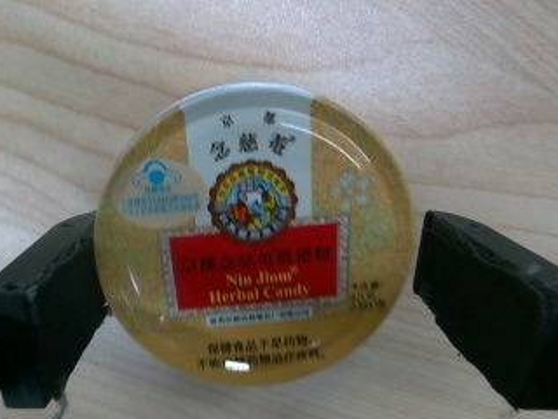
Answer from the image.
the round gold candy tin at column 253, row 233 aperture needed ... 7 centimeters
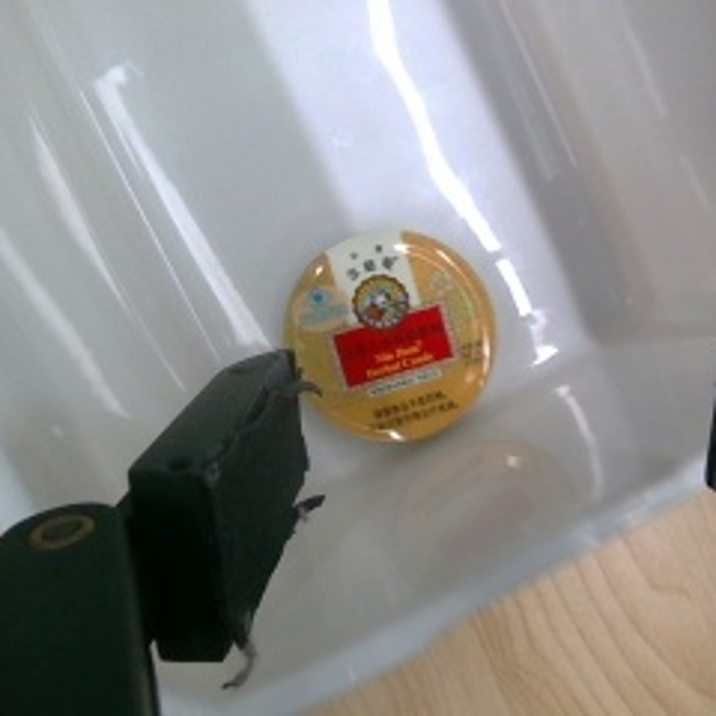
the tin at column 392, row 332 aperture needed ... 7 centimeters
